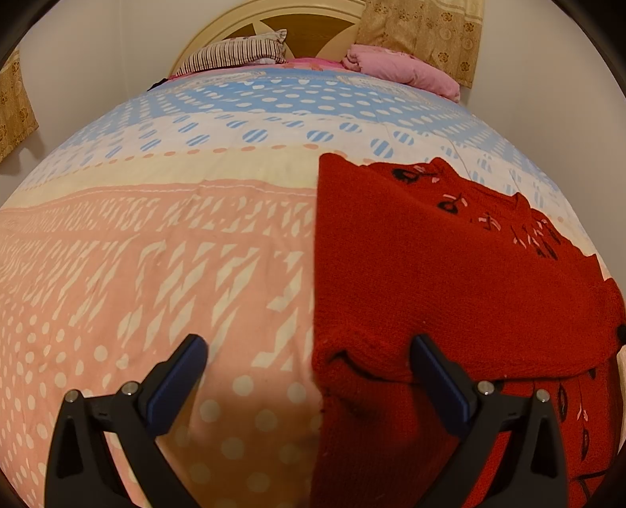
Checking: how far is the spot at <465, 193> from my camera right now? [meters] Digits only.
0.220

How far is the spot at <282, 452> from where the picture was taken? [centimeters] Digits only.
7.3

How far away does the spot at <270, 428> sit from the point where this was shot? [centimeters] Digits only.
8.0

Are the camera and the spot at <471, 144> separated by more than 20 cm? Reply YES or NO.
YES.

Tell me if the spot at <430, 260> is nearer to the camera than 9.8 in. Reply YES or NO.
YES.

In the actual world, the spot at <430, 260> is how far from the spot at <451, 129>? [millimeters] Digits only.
463

